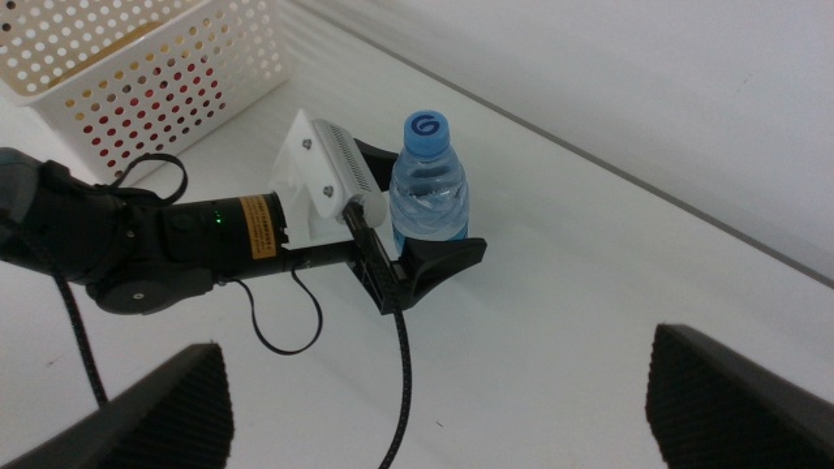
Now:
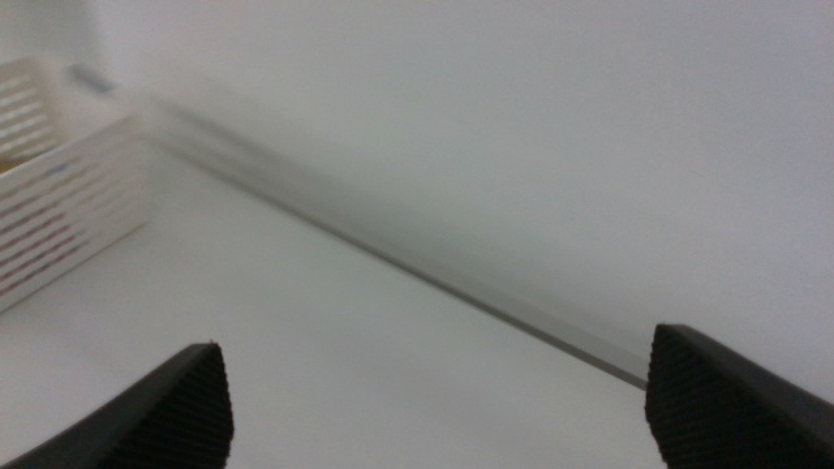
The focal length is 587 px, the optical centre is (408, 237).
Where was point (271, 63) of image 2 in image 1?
out of view
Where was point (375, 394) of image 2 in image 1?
[515, 262]
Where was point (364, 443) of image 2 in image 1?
[503, 307]
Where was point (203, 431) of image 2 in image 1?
on the gripper
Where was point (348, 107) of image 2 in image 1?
out of view
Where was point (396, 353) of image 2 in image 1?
[536, 223]
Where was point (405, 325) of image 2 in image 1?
[546, 195]
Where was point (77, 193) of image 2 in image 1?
[223, 51]
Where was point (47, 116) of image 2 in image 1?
out of view
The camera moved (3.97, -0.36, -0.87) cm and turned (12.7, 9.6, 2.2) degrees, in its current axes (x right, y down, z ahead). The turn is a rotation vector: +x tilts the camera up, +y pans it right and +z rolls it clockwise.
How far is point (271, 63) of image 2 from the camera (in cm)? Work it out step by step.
Same point in image 1: out of view, so can't triangulate
Depth by eye ≈ 63.3 cm
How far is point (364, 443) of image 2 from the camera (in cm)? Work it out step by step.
Same point in image 1: (503, 307)
Lens distortion: small
With the camera's turn undone = (503, 307) rotated by (-12.7, -9.6, -2.2) degrees = (411, 441)
Shift in x = 411 - 364 = 47 px
Pixels from centre = 411 - 408 = 3 px
Depth = (focal length · move right - pixels from centre · move ahead) / shift = (587 · 3.97 - 3 · (-0.87)) / 47 = (2330.39 - (-2.61)) / 47 = 2333 / 47 = 49.6 cm
